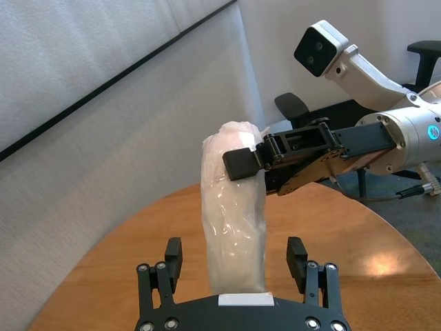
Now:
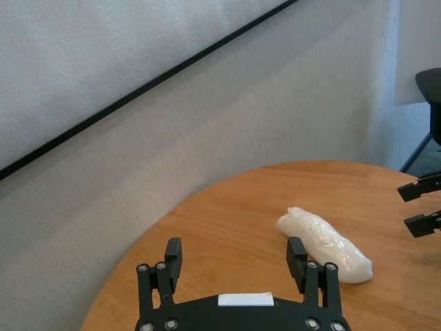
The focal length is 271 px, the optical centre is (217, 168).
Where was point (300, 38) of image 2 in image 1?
[174, 79]
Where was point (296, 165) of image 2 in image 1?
[193, 188]
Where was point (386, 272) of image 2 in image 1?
[276, 255]
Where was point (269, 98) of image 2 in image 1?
[158, 135]
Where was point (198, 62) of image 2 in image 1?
[79, 110]
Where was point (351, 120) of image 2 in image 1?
hidden
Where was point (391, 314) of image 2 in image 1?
[285, 286]
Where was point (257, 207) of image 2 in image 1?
[165, 234]
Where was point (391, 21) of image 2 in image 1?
[245, 60]
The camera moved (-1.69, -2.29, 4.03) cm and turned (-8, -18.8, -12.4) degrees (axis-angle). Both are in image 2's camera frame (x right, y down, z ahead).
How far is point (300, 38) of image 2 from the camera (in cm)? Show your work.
Match in image 1: (174, 79)
Lens distortion: small
Without the rotation = (174, 79) rotated by (8, 18.8, 12.4) degrees = (289, 35)
Parallax in x = 289 - 300 = -11 px
Pixels from centre = 289 - 217 = 72 px
Depth = (focal length × move right - pixels from centre × move ahead) / parallax = (271 × (-1.69) - 72 × 4.03) / (-11) = (-457.99 - 290.16) / (-11) = -748.15 / (-11) = 68.0 cm
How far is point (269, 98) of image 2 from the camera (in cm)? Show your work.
Match in image 1: (158, 135)
Lens distortion: small
Without the rotation = (158, 135) rotated by (8, 18.8, 12.4) degrees = (260, 94)
Parallax in x = 260 - 269 = -9 px, too small to triangulate
Estimated depth ≈ 67.3 cm
